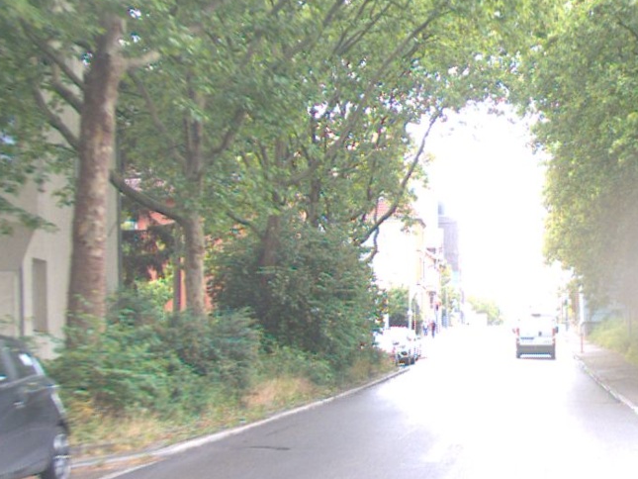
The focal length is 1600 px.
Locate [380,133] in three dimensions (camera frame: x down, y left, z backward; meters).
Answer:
(-3.25, -1.97, -51.87)

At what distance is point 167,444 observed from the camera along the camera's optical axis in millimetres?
21022

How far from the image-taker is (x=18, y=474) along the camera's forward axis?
1523cm

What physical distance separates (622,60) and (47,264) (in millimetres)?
19860

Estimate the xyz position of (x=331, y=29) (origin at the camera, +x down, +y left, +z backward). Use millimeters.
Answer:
(-4635, -327, -37835)

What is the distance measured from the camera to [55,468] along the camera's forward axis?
16534 mm

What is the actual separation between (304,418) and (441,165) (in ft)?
113

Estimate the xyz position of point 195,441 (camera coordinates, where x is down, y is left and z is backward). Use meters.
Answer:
(2.58, 1.62, -21.71)

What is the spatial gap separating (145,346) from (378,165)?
31026 millimetres

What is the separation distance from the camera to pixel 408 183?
63.4 m

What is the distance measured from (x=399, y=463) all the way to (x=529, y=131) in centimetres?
4046

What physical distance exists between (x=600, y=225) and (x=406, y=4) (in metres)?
22.1

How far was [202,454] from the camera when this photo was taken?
20534mm

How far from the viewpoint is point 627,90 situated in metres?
42.5

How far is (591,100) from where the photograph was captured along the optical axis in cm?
4434

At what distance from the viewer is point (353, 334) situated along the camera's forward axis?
41150 millimetres

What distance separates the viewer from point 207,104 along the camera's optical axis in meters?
32.3
